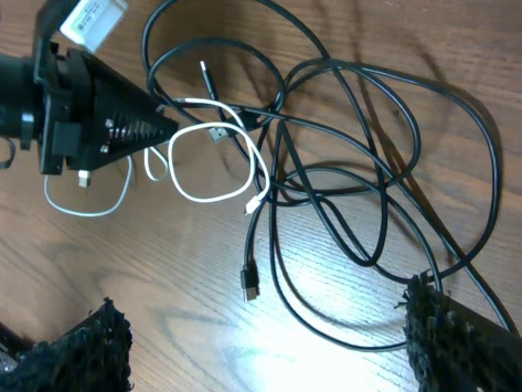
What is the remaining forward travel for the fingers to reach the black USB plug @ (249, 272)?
21.8cm.
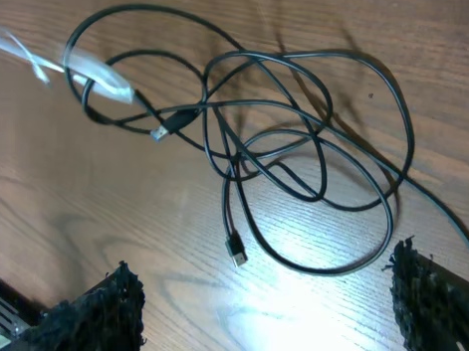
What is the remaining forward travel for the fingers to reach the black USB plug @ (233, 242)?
22.2cm.
